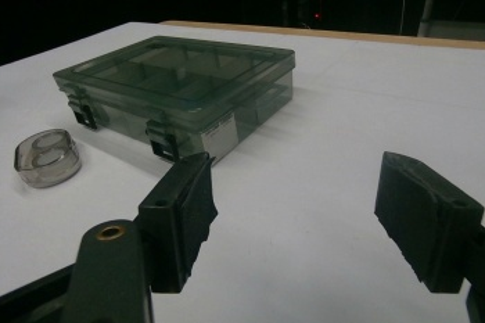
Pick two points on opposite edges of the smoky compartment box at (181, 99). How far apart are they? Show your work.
True size ≈ 20.2 cm
Opposite edges: (60, 87), (278, 109)
Apparent size = √((278 - 60)² + (109 - 87)²) = 219 px
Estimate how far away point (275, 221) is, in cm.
18.2
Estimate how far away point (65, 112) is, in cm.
32.8
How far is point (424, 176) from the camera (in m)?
0.082
